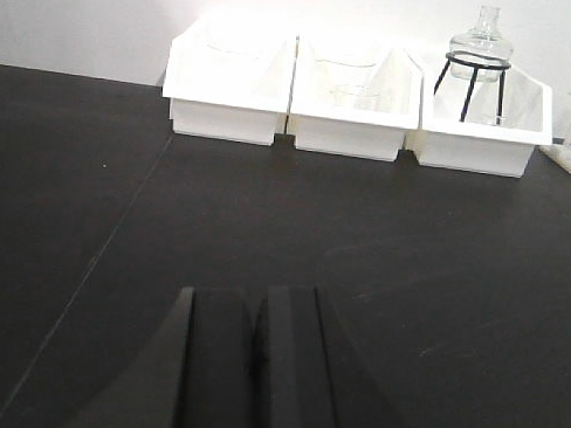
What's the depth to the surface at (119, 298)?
42.2 centimeters
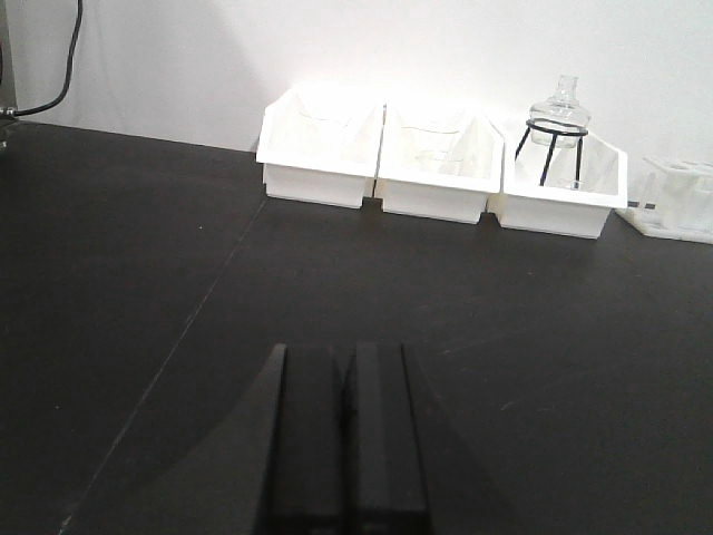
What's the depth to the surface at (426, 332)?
48.5 centimeters
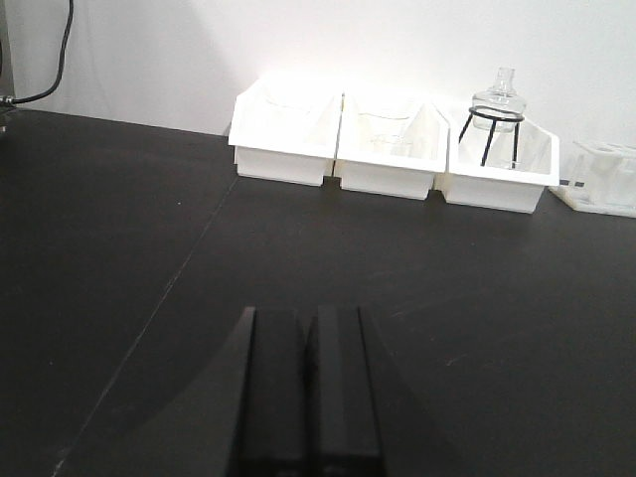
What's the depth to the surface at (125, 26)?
86.9 centimeters
